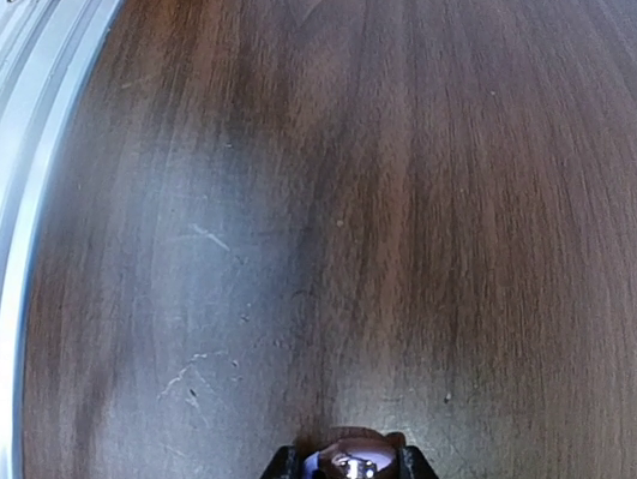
Q: Compare the depth of point (548, 55) and point (458, 227); which is closer to the camera?
1: point (458, 227)
2: point (548, 55)
A: 1
Q: How far away from the viewer does point (356, 353) sit?
1: 0.06 m
2: 0.10 m
A: 2
Q: What's the distance from my viewpoint to point (496, 93)?
1: 0.13 m
2: 0.27 m
3: 0.39 m
4: 0.19 m
A: 1
Q: 0.2 m: is point (167, 151) farther than that from the camera?
1: No
2: Yes
A: 1
Q: Is point (614, 103) nearer than 0.26 m to the camera or not?
1: No
2: Yes
A: 2
Q: Is the camera more than 0.2 m away from point (25, 385)?
1: No
2: Yes
A: 1
